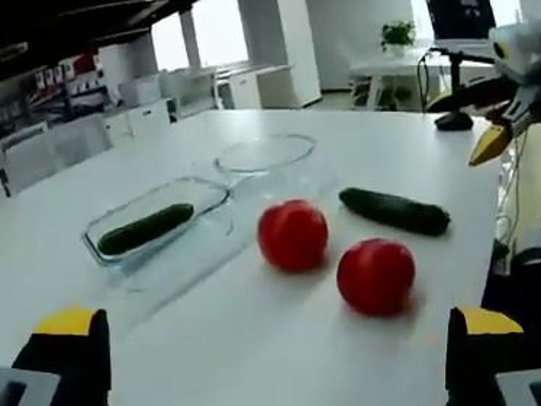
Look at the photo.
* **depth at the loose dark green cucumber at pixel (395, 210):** 0.34 m.
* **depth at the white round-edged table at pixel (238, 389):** 0.21 m.
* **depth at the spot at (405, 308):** 0.25 m.
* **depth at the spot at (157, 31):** 5.62 m.
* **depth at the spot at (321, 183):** 0.50 m.
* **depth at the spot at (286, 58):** 3.91 m.
